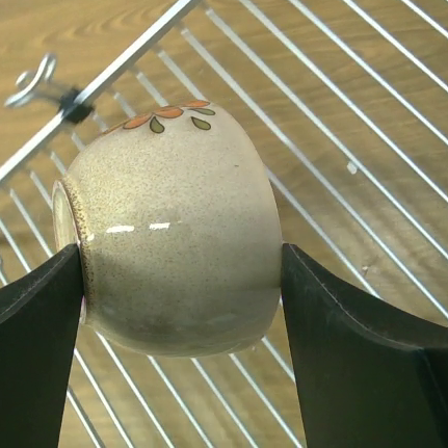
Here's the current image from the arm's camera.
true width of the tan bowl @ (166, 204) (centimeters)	7
